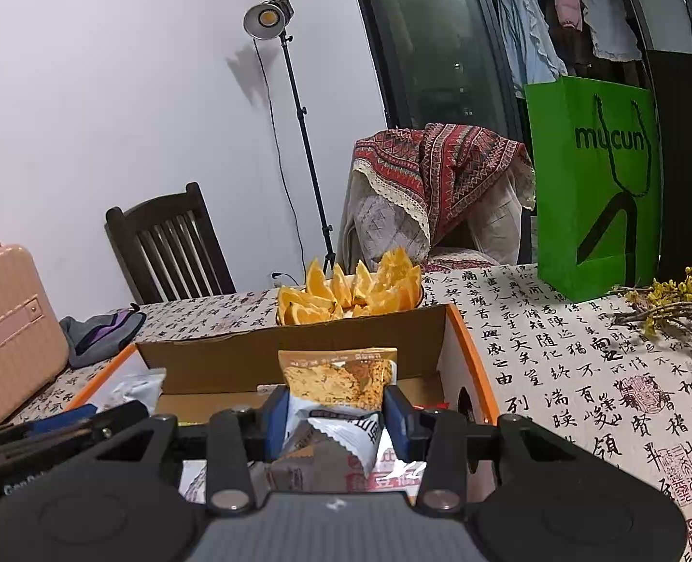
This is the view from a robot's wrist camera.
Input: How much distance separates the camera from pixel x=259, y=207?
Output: Somewhere near 1582 millimetres.
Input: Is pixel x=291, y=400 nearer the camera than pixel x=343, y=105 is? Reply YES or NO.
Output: YES
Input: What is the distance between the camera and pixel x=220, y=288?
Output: It's about 1140 millimetres away.
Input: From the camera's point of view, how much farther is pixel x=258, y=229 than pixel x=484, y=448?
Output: Pixel x=258, y=229 is farther by 1469 millimetres.
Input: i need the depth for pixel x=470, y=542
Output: 42 millimetres, roughly.
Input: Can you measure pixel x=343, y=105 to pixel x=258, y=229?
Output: Just about 725 millimetres.
